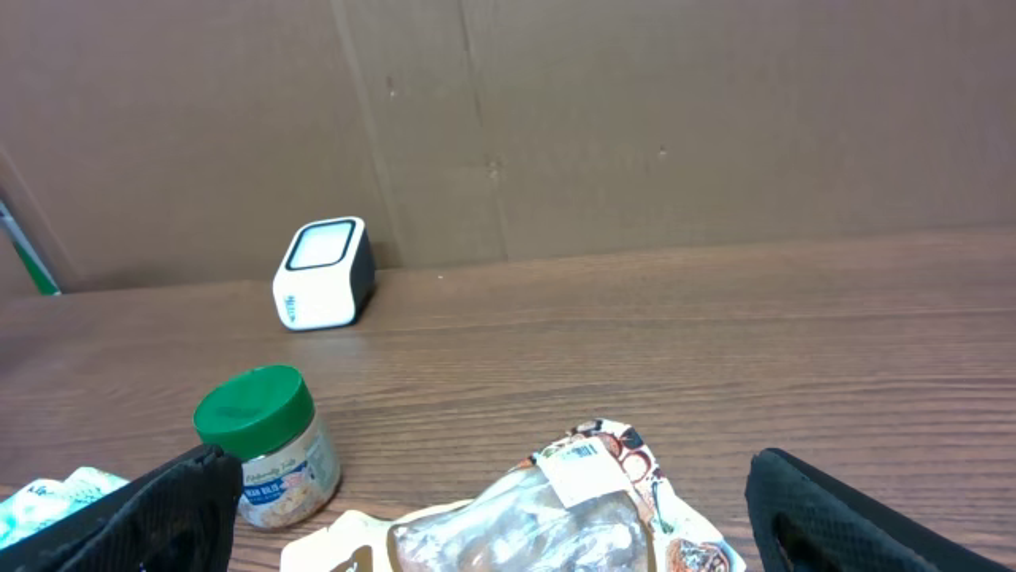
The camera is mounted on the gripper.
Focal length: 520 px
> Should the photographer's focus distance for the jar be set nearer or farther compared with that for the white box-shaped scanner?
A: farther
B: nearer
B: nearer
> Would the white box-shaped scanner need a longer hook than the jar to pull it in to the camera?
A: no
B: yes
B: yes
